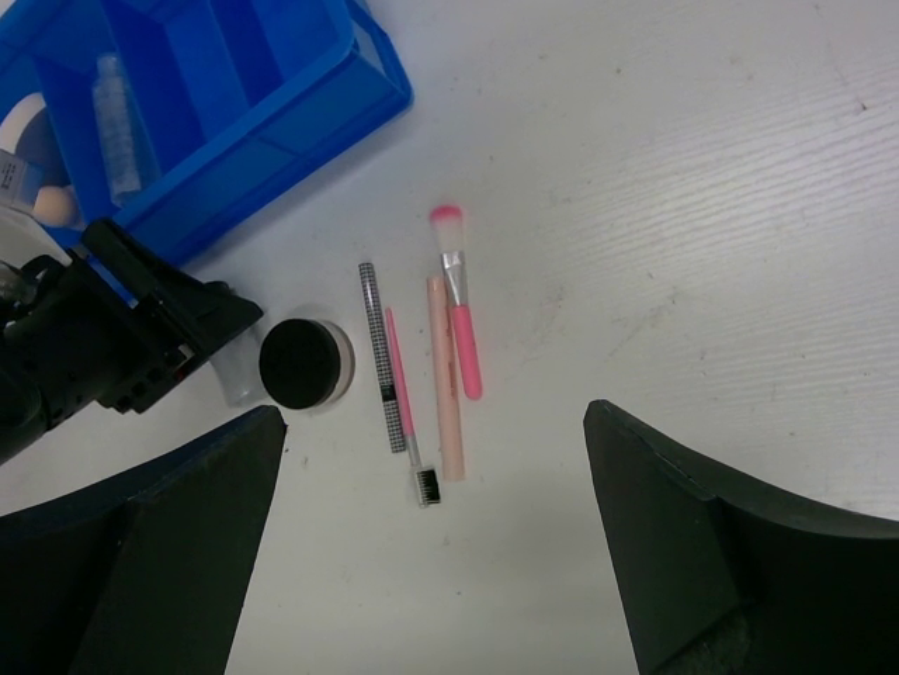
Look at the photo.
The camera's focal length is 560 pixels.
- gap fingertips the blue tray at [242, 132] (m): 0.25
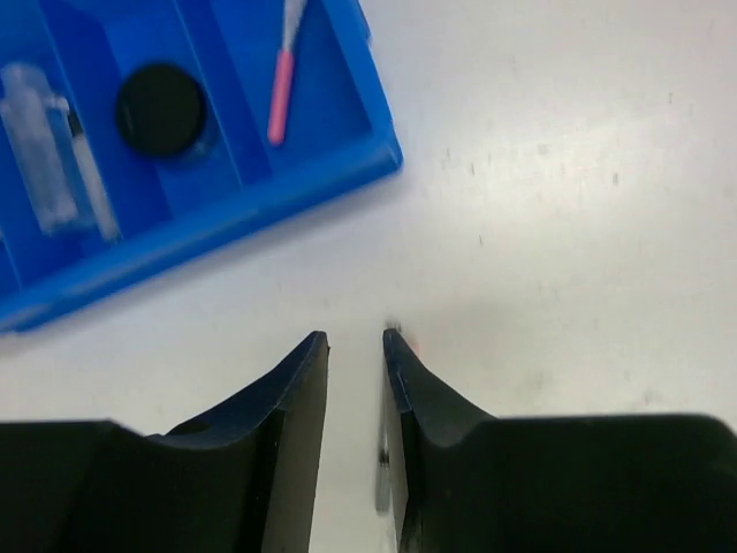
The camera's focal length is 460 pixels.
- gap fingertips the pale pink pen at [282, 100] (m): 0.21
